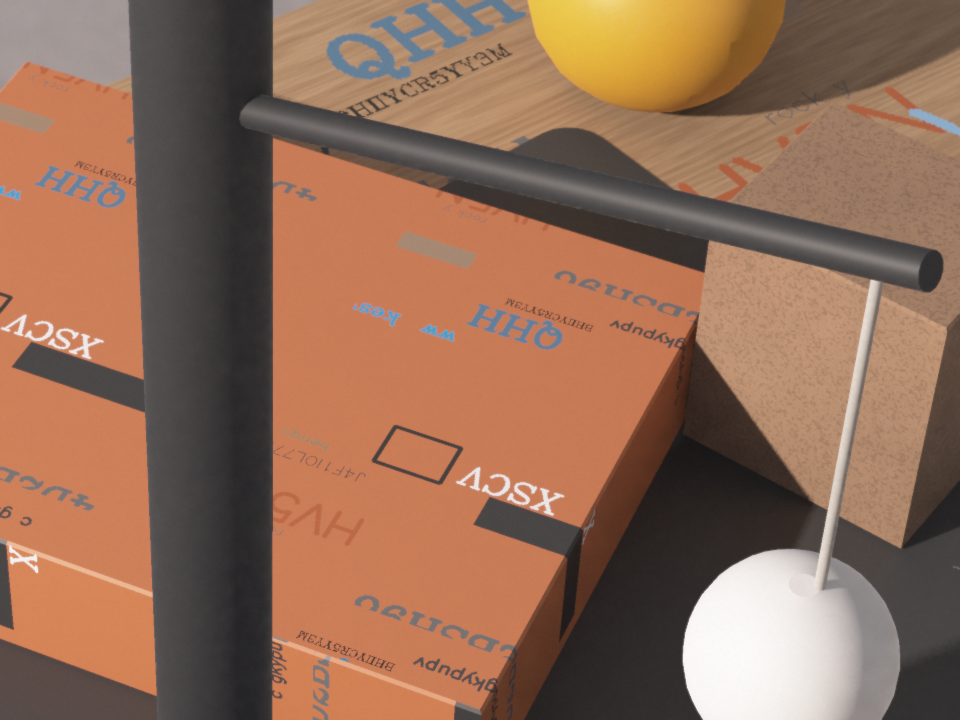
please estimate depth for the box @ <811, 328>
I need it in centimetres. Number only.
78.2

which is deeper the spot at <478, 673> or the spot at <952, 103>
spot at <952, 103>

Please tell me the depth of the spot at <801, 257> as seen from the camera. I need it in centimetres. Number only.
43.2

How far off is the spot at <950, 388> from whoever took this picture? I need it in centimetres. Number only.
77.9

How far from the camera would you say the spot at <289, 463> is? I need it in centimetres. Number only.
76.8

